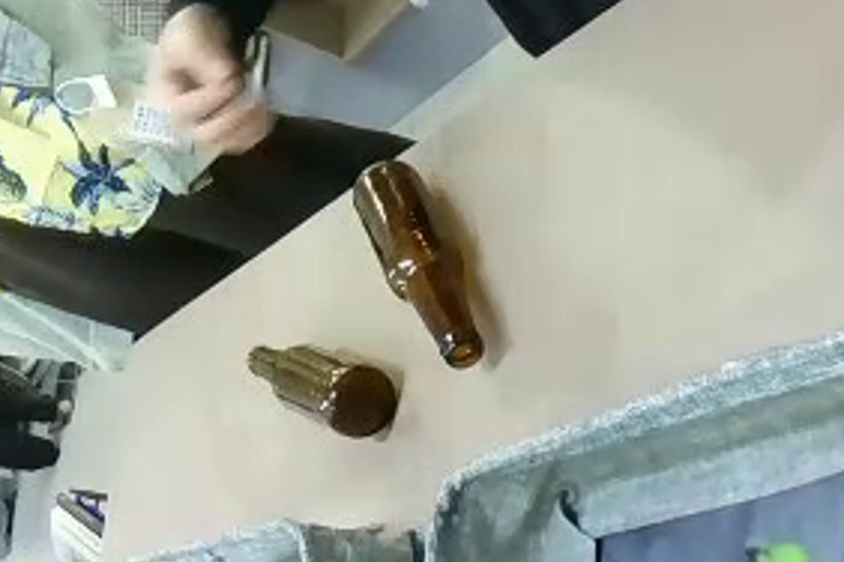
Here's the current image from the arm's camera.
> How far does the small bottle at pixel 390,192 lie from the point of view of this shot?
75.6 cm.
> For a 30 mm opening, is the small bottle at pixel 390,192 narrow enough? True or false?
False.
